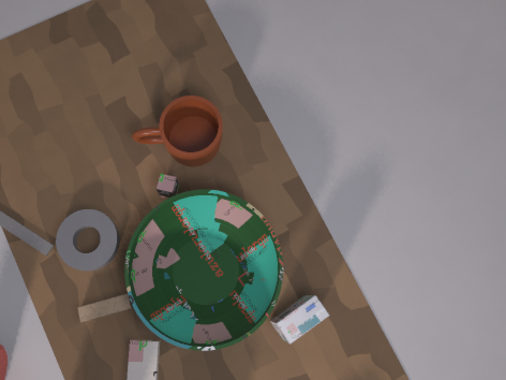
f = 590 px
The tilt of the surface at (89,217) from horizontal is 0 degrees.
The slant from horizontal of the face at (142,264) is 60 degrees.
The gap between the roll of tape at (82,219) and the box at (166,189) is 62 millimeters.
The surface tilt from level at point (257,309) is 64 degrees.
